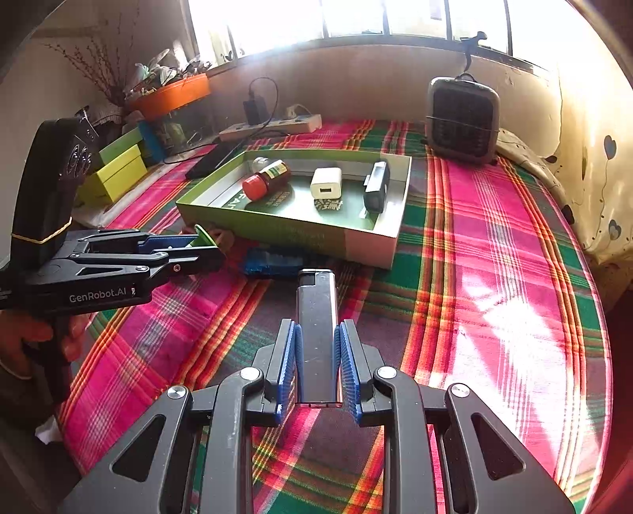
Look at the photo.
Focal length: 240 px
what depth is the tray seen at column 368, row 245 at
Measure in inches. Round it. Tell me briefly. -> 7 in, roughly.
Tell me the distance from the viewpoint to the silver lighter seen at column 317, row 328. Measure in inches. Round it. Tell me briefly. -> Around 5 in.
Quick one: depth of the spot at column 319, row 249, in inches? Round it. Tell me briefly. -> It's roughly 8 in from the lens.
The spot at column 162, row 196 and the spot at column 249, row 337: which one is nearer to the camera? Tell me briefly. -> the spot at column 249, row 337
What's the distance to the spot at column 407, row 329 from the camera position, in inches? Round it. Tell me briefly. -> About 6 in from the camera.
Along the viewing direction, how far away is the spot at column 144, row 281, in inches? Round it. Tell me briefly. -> Approximately 4 in.
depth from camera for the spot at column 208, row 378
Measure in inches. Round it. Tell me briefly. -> It's 6 in away.
